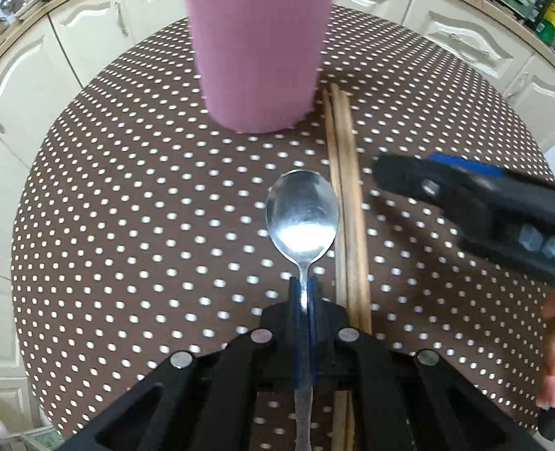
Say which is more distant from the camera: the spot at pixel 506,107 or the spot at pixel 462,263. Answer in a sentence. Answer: The spot at pixel 506,107 is deeper.
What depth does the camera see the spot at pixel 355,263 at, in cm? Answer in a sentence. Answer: The camera is 12.4 centimeters from the spot at pixel 355,263.
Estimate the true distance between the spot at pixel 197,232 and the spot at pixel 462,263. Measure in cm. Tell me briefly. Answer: Estimated: 15.5 centimeters.
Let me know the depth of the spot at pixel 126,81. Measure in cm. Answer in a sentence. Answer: I'd estimate 17.5 centimeters.
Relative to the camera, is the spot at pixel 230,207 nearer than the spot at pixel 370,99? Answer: yes
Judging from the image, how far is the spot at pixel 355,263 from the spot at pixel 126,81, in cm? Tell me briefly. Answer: 23.6 centimeters or so.
